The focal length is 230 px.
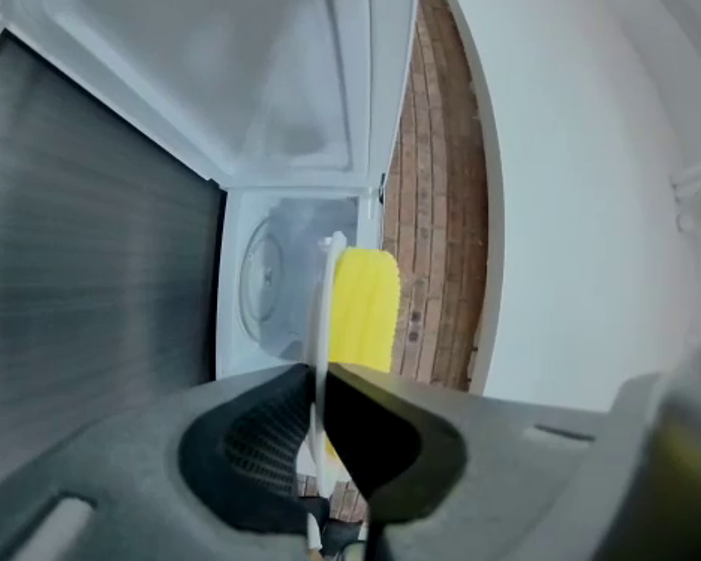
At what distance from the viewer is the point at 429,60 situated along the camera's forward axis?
72.1cm

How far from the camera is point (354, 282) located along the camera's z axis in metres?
0.140

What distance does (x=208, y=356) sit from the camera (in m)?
0.317

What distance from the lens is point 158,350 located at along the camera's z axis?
0.702 feet

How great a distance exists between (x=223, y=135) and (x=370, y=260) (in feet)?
0.637

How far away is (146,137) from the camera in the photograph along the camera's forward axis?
15.1cm

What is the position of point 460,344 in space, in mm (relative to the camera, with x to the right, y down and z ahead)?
(394, 229, 777)

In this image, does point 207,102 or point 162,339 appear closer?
point 207,102

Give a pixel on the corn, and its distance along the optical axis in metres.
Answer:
(363,311), 0.141 metres

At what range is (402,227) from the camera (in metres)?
0.768

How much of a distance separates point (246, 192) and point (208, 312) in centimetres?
19.8

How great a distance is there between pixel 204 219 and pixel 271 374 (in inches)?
11.19

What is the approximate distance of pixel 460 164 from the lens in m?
0.746

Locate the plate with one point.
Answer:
(325, 314)

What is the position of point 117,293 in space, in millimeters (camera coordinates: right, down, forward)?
(-227, 18, 155)

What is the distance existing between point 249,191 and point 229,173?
0.052m

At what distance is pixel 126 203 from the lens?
150mm

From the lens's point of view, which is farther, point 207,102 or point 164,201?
point 164,201

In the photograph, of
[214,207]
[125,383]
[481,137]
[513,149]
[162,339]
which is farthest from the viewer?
[481,137]
